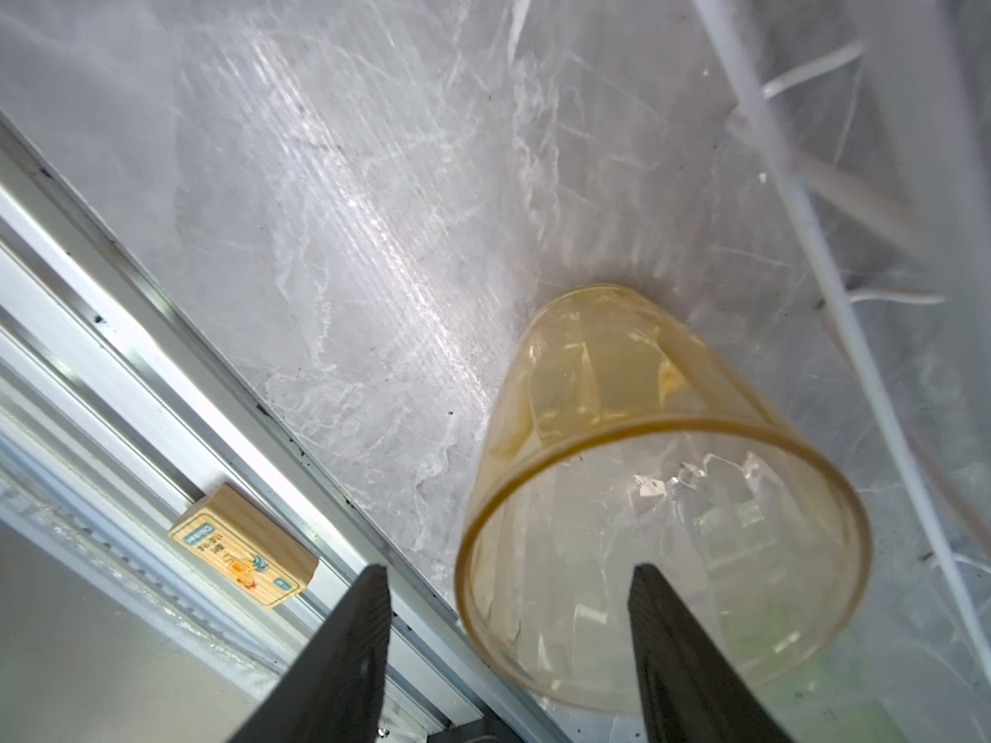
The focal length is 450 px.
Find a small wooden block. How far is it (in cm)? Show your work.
Position in the image: (225, 532)
Edge pixels: (193, 505), (298, 592)
Size in the image = sqrt((298 - 193)^2 + (592 - 505)^2) = 136 px
Physical size: about 6.1 cm
Distance from the camera = focal length * physical size / size in the image = 450 * 6.1 / 136 = 20.2 cm
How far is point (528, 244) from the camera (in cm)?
15.4
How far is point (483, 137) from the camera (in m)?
0.140
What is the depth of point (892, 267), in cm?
15.5
